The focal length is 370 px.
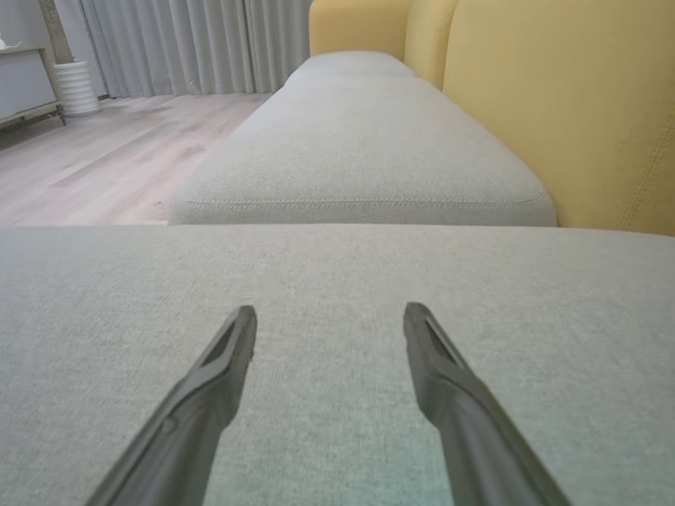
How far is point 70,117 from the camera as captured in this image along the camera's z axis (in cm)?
269.7

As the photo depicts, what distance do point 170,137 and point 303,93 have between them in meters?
1.418

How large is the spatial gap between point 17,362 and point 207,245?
152 millimetres

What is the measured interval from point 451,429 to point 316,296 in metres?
0.167

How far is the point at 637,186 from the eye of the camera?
43.2 cm

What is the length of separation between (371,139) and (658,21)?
1.167 ft

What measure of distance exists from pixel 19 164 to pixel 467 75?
205.8cm

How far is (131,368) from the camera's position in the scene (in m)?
0.179

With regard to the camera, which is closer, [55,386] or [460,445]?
[460,445]

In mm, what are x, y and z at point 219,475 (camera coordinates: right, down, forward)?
(-46, 87, 134)

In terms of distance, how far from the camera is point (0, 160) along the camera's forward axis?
6.057 feet

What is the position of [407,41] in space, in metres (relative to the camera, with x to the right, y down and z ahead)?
(0.397, -1.208, 2.227)

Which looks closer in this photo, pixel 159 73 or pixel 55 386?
pixel 55 386

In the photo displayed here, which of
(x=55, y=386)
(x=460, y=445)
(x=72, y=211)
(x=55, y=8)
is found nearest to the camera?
(x=460, y=445)

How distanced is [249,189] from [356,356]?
38.3 centimetres

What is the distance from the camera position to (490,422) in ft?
0.215

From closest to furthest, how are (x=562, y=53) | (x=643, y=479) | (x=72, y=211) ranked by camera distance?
(x=643, y=479) < (x=562, y=53) < (x=72, y=211)

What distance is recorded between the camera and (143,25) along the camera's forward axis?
314.4 centimetres

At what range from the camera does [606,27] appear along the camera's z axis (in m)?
0.471

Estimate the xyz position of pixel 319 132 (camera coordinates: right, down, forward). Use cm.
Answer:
(-3.2, -20.7, 65.7)

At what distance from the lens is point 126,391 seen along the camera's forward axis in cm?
16.7

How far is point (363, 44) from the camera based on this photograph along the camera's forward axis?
93.40 inches

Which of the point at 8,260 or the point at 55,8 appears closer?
the point at 8,260
